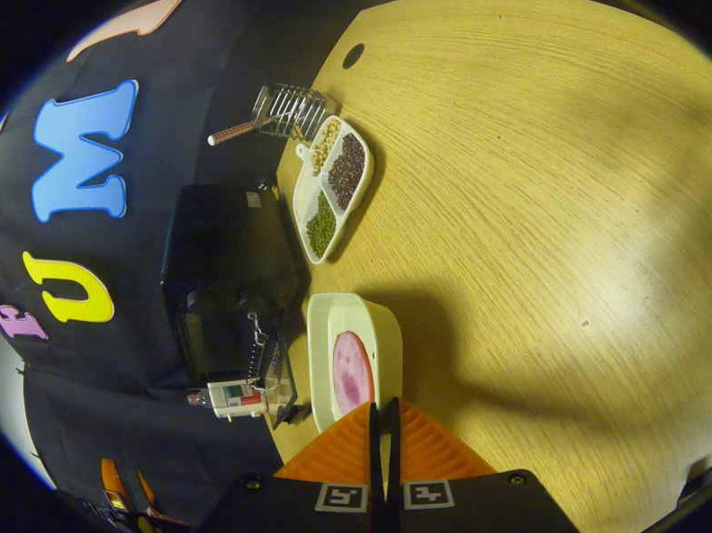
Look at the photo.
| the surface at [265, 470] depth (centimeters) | 104.0 |
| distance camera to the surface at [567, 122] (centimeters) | 9.6 |
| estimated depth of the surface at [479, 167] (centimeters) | 14.8 |
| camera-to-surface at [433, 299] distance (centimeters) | 18.0 |
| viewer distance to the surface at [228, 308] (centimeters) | 34.7 |
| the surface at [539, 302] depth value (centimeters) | 11.6 |
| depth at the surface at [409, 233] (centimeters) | 20.4 |
